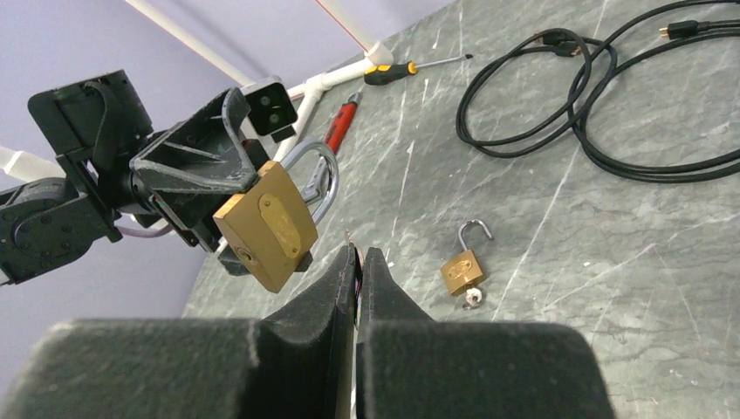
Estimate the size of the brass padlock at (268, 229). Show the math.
Physical size ≈ 5.2 cm
Opposite edges: (240, 259), (301, 197)
Apparent size = √((301 - 240)² + (259 - 197)²) = 87 px
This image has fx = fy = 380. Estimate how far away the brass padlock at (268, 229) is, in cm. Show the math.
Distance = focal length · physical size / apparent size = 380 · 5.2 / 87 = 22.7 cm
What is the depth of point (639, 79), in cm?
33.7
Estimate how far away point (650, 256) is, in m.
0.268
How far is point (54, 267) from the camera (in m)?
0.295
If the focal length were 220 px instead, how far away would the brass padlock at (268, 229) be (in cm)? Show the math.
Distance = focal length · physical size / apparent size = 220 · 5.2 / 87 = 13.1 cm
